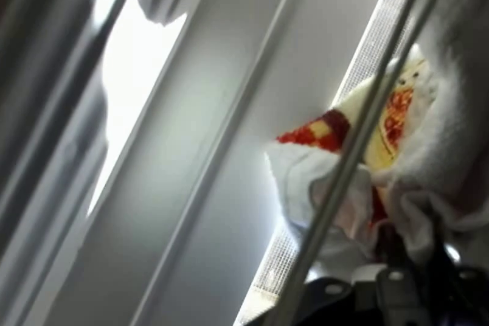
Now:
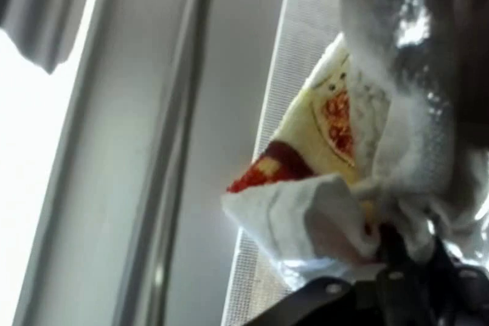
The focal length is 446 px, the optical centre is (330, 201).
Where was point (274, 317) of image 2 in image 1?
on the gripper
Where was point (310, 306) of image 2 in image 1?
on the gripper
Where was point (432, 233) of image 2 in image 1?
moved
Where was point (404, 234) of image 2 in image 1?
moved
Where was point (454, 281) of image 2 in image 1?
on the gripper
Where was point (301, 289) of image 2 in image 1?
on the gripper
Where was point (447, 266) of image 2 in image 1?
on the gripper
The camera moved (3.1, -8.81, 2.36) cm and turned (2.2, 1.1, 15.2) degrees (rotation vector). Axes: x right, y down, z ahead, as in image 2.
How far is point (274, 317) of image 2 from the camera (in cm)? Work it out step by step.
Same point in image 1: it moves with the camera, so can't triangulate
Depth by eye: about 10.8 cm
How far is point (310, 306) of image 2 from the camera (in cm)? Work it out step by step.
Same point in image 1: it moves with the camera, so can't triangulate
Depth by eye: about 11.0 cm
